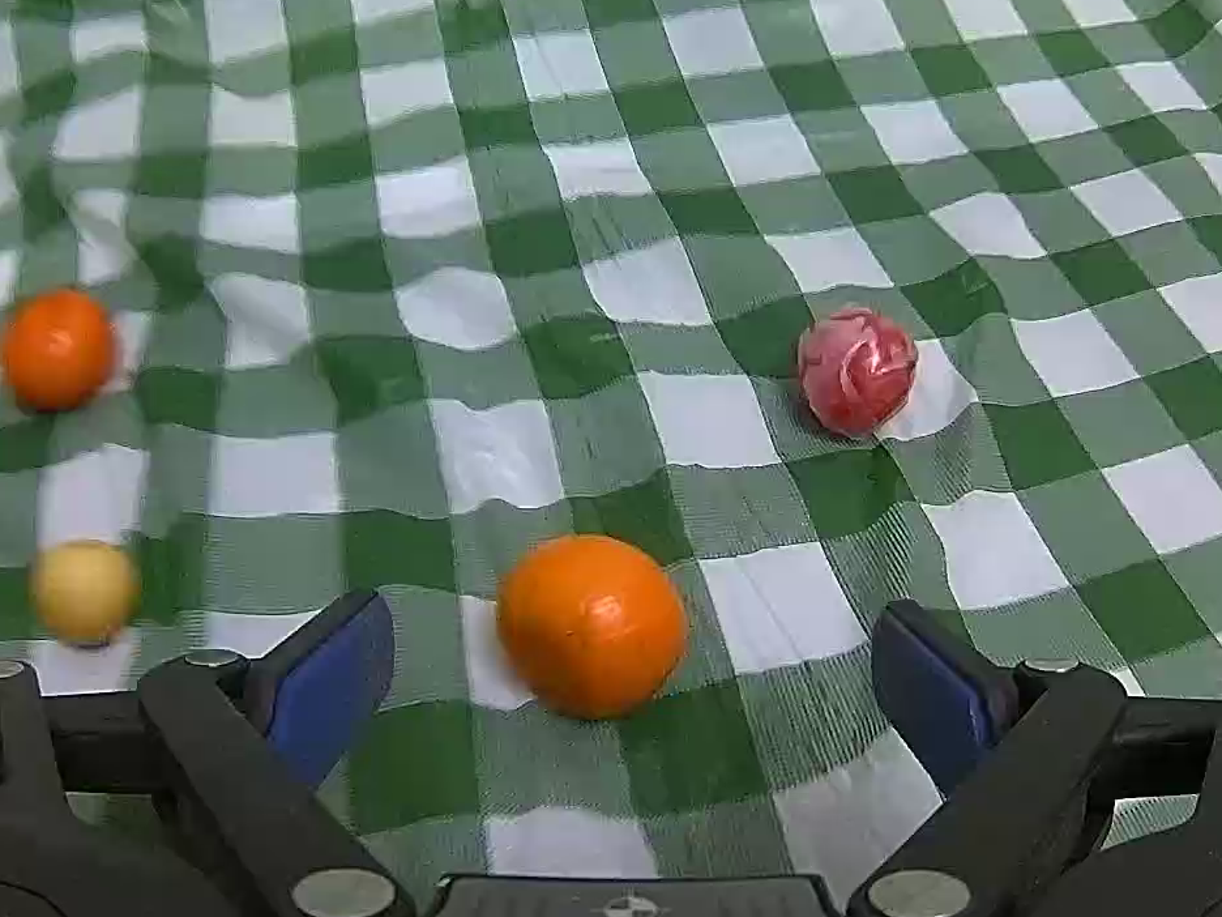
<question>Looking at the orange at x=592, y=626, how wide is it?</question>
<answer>Somewhere near 1.4 inches.</answer>
